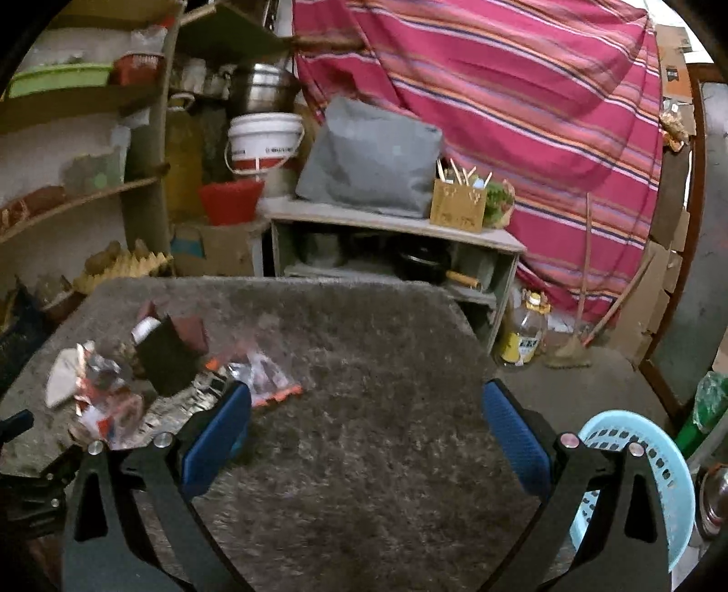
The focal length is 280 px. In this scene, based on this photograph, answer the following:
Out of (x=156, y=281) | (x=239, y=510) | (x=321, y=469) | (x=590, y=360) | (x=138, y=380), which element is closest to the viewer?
(x=239, y=510)

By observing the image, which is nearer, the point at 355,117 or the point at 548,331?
the point at 355,117

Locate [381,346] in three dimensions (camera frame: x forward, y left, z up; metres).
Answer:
(0.348, -0.020, -0.060)

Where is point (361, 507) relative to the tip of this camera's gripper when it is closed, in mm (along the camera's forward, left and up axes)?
(40, 4, -120)

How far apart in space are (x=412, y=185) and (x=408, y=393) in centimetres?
65.8

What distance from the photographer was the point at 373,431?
0.236 m

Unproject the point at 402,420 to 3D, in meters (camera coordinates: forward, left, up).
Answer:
(0.249, -0.036, -0.116)

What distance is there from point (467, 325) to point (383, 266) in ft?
1.978

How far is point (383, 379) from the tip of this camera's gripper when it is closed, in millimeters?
177

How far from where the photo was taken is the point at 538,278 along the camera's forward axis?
1.130m

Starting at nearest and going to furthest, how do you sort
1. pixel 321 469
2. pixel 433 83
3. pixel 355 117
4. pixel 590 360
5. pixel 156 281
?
pixel 321 469, pixel 156 281, pixel 355 117, pixel 433 83, pixel 590 360

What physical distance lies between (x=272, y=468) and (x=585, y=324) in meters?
1.592

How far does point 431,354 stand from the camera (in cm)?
33.6

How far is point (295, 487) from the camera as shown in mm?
179

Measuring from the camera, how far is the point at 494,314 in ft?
2.708

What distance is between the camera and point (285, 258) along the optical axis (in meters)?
0.900

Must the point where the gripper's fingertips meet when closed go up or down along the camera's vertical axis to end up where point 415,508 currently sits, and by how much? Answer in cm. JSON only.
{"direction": "down", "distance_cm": 12.3}

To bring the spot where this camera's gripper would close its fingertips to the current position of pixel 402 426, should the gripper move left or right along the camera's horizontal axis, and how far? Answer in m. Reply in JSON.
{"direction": "right", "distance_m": 0.034}

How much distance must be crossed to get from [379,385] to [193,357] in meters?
0.229

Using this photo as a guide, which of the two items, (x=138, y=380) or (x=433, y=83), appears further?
(x=433, y=83)

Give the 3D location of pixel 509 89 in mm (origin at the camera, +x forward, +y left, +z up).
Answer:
(777, -584, 847)

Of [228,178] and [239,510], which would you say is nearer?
[239,510]

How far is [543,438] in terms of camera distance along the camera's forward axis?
0.212 ft

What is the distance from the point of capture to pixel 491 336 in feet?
2.797

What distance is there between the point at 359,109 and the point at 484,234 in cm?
55.8

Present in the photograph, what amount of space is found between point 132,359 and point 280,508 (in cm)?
23.0

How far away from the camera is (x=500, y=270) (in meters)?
0.780
